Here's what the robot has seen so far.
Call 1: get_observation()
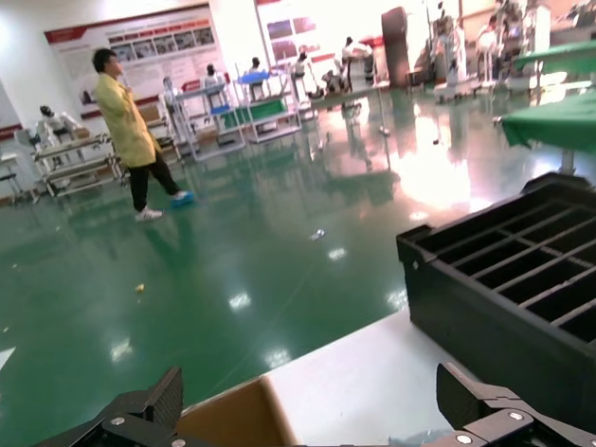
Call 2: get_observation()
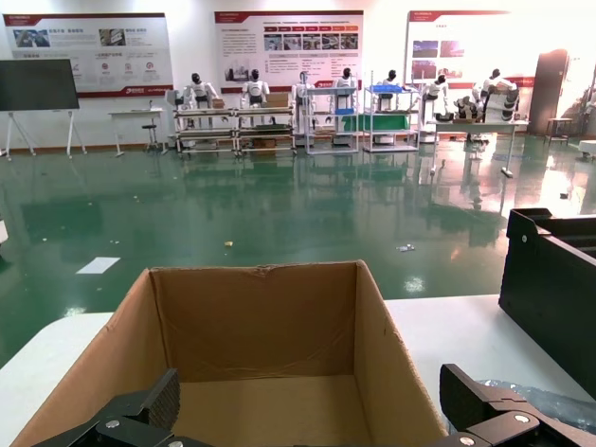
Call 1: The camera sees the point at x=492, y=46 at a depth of 5.5 meters.
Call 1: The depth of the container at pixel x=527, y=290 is 0.5 meters.
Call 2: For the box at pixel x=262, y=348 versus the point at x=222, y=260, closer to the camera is the box at pixel x=262, y=348.
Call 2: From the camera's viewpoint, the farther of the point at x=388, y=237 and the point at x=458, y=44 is the point at x=458, y=44.
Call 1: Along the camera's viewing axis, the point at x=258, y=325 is 2.0 meters out.
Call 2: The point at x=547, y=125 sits 6.1 meters from the camera.
